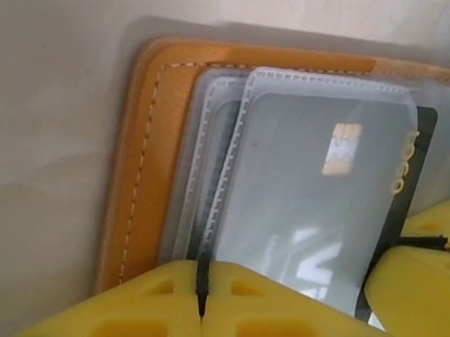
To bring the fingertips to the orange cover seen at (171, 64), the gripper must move 0.5 centimeters left, 4.2 centimeters up and 0.5 centimeters forward.
